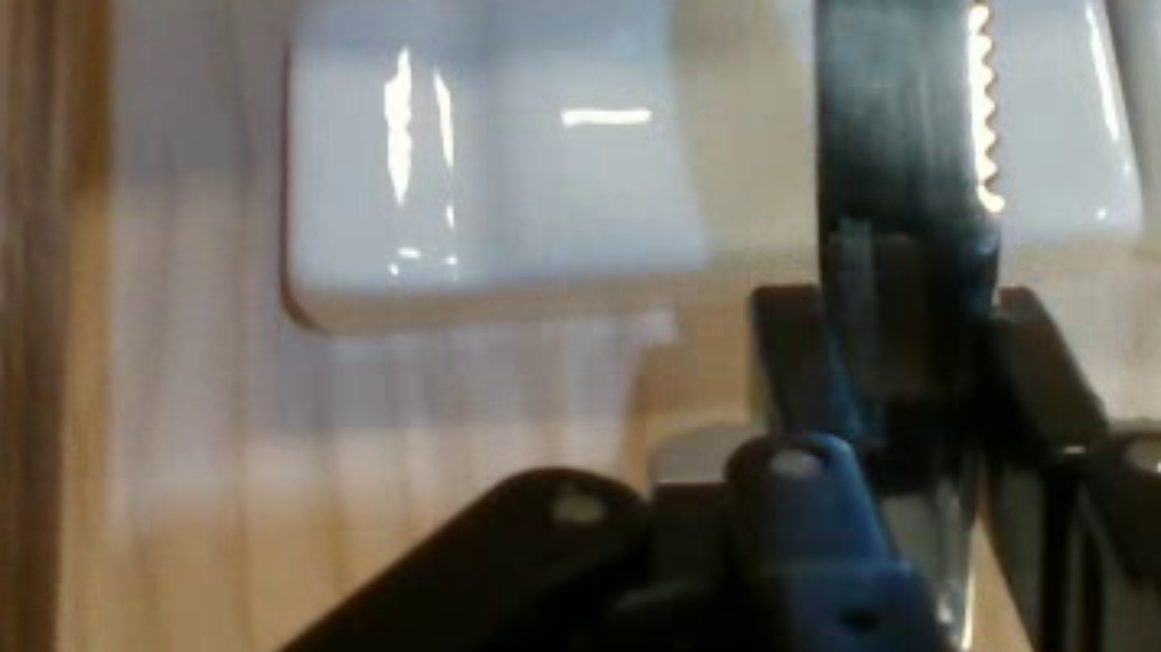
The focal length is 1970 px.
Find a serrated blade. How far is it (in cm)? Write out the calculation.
Position in the image: (908, 200)
Edge pixels: (815, 45), (984, 41)
Span in pixels = √((984 - 815)² + (45 - 41)²) = 169 px
Physical span ≈ 1.4 cm
Distance from the camera = focal length · physical span / span in pixels = 1970 · 1.4 / 169 = 16.3 cm
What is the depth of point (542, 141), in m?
0.246
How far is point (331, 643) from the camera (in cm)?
11.7
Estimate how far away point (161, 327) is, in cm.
26.4
